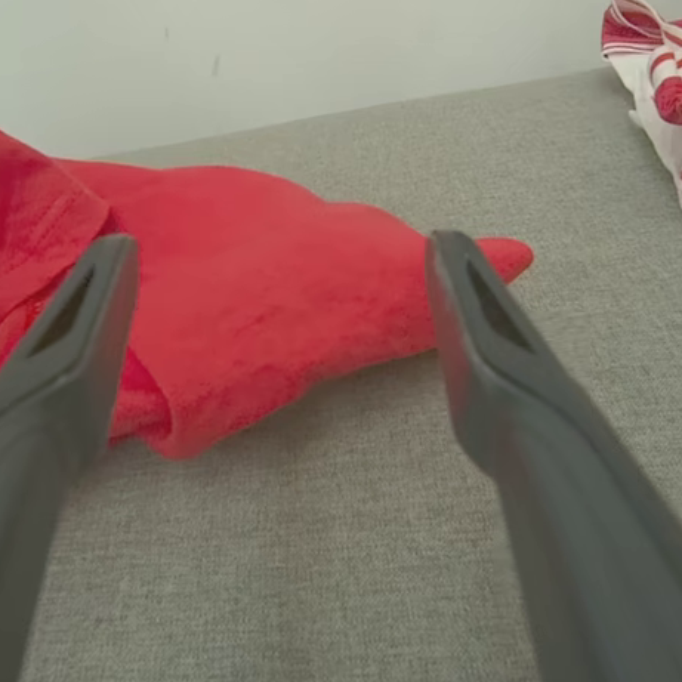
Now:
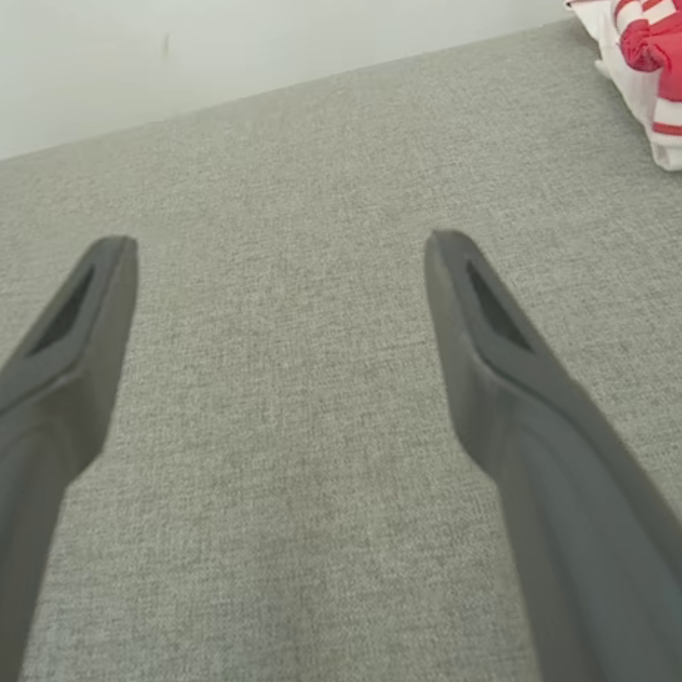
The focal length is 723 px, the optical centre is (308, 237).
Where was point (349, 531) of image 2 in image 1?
[390, 514]
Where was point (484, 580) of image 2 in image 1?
[511, 562]
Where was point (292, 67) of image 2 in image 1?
[335, 95]
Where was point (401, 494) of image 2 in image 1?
[438, 485]
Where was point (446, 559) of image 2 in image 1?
[477, 543]
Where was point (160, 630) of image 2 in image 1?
[218, 587]
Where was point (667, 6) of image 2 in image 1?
out of view
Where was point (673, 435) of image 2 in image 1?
out of view
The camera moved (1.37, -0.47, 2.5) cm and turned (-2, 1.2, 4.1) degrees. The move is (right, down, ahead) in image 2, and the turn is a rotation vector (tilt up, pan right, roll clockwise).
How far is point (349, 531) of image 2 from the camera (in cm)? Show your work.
Match in image 1: (390, 514)
Lens distortion: small
Corrected for the turn = (390, 514) rotated by (2, -1.2, -4.1) degrees = (392, 479)
Disparity in y = 479 - 531 = -52 px
Pixels from centre = 479 - 237 = 242 px
Depth = (focal length * move down - pixels from centre * move ahead) / disparity = (723 * (-0.47) - 242 * 2.5) / (-52) = (-339.81 - 605) / (-52) = -944.81 / (-52) = 18.2 cm
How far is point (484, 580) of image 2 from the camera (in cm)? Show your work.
Match in image 1: (511, 562)
Lens distortion: small
Corrected for the turn = (511, 562) rotated by (2, -1.2, -4.1) degrees = (513, 516)
Disparity in y = 516 - 580 = -64 px
Pixels from centre = 516 - 237 = 279 px
Depth = (focal length * move down - pixels from centre * move ahead) / disparity = (723 * (-0.47) - 279 * 2.5) / (-64) = (-339.81 - 697.5) / (-64) = -1037.31 / (-64) = 16.2 cm
